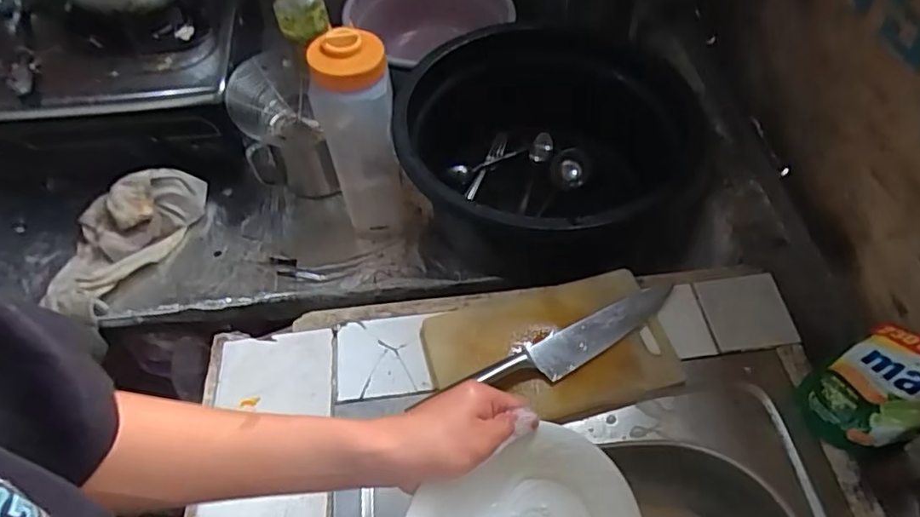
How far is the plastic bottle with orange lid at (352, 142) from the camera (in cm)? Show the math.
Endpoints: (342, 26), (368, 233)
Actual size: about 30.3 cm
Size in the image = sqrt((368 - 342)^2 + (233 - 26)^2) = 209 px
Focal length: about 580 px
Depth = focal length * actual size / size in the image = 580 * 30.3 / 209 = 84.1 cm
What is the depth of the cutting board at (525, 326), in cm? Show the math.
Endpoints: (432, 379), (664, 330)
Actual size: about 24.8 cm
Size in the image = sqrt((664 - 432)^2 + (379 - 330)^2) = 237 px
Depth = focal length * actual size / size in the image = 580 * 24.8 / 237 = 60.7 cm
